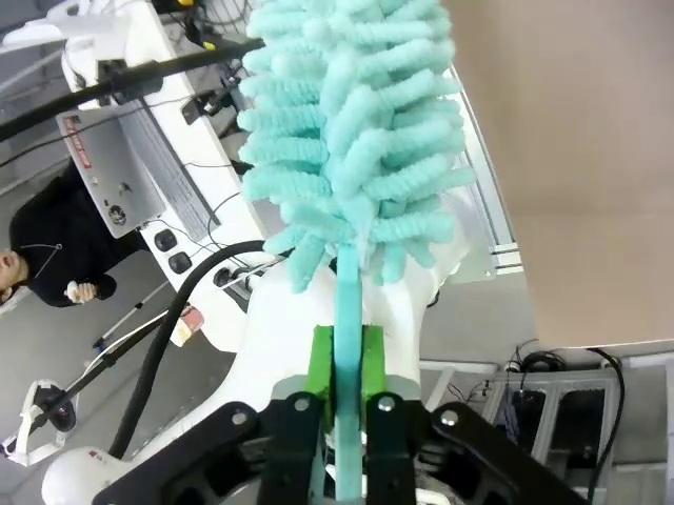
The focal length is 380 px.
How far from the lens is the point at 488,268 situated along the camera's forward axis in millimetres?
647

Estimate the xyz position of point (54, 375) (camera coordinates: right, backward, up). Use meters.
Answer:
(-1.718, -1.796, -0.705)

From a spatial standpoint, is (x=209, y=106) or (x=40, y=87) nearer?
(x=209, y=106)

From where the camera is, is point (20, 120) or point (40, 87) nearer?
point (20, 120)

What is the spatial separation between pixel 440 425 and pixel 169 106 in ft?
2.808

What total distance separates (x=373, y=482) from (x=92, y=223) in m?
1.678

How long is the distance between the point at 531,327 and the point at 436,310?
44.7 centimetres

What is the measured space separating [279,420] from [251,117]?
89 millimetres

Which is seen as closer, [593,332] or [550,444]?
[593,332]

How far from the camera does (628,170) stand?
1.074ft

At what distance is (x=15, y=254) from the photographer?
1.142m

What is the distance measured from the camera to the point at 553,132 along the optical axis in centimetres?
36.0

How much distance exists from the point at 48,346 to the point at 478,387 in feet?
8.055

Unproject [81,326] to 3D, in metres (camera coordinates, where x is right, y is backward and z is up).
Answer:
(-1.573, -1.965, -0.415)

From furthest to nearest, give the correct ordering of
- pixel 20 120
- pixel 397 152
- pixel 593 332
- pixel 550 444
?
pixel 550 444 > pixel 593 332 > pixel 20 120 > pixel 397 152

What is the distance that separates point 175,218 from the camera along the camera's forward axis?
3.134 ft

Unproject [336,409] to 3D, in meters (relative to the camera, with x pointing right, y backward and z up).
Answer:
(0.000, -0.124, -0.052)

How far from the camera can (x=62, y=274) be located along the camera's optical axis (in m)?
1.303

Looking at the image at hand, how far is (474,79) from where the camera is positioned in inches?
15.00

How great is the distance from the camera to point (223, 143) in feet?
2.532

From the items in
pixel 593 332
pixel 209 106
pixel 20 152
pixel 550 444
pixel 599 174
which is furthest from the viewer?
pixel 20 152

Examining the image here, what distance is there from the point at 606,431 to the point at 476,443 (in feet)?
4.916

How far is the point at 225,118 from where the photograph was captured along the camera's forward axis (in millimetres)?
773
